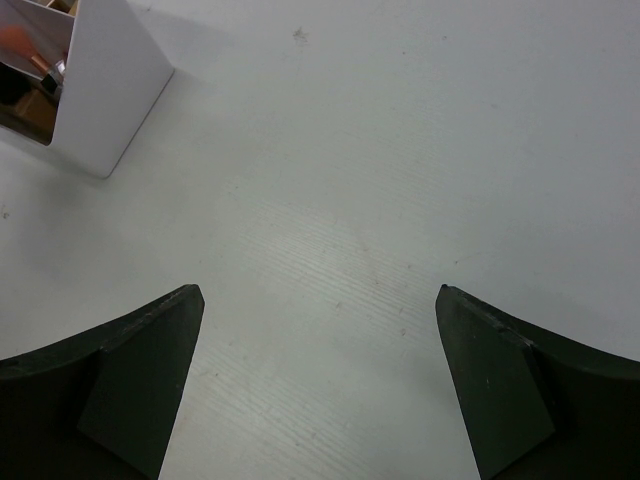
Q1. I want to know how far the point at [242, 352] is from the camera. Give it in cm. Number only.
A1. 31.6

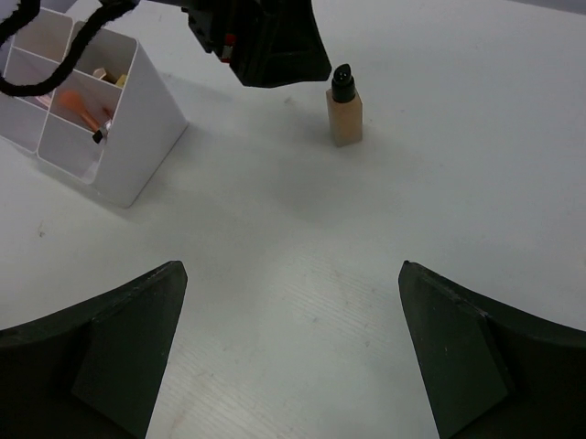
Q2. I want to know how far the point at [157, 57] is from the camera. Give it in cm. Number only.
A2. 53.8

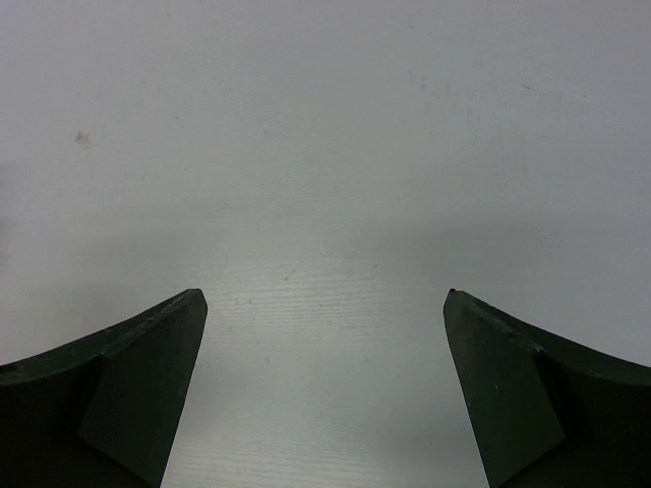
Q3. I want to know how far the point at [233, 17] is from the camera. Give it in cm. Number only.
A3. 41.5

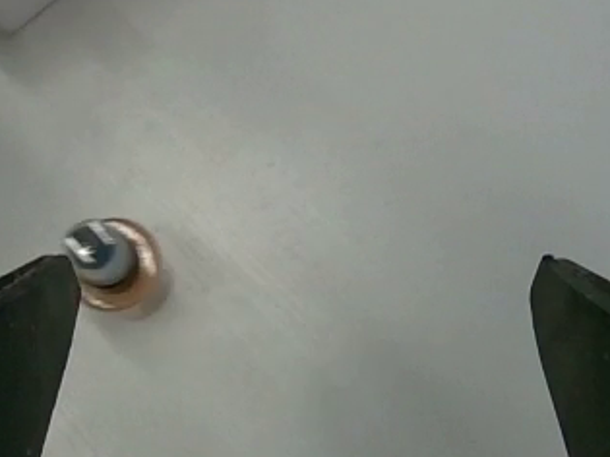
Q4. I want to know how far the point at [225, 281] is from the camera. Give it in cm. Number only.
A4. 34.7

